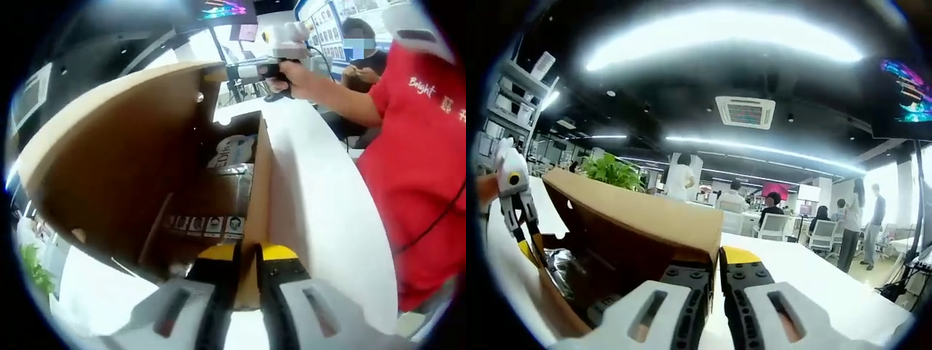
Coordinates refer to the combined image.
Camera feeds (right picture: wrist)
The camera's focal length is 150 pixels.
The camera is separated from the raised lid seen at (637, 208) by 0.11 m.
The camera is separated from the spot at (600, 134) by 4.08 m.
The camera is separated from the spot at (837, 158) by 3.29 m.
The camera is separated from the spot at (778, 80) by 1.75 m.
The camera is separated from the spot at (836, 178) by 4.25 m.
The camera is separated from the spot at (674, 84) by 2.18 m.
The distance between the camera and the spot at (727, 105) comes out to 2.33 m.
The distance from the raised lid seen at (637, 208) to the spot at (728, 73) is 2.31 m.
